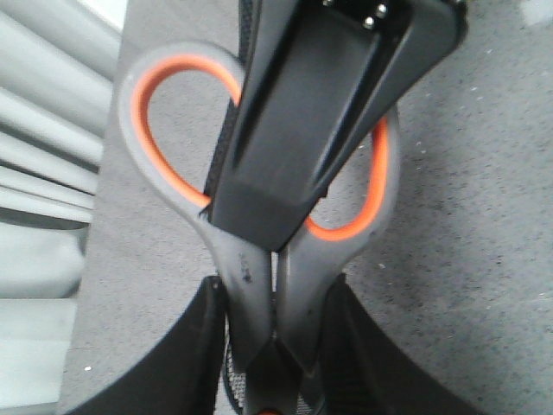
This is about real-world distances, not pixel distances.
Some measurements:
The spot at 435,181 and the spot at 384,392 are 32.9 cm apart.
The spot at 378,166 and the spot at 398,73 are 2.1 cm apart.
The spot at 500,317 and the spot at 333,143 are 27.6 cm apart.
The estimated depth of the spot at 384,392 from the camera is 6.6 cm.
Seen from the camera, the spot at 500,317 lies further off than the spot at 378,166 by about 20.5 cm.
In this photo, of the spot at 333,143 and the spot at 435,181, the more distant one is the spot at 435,181.
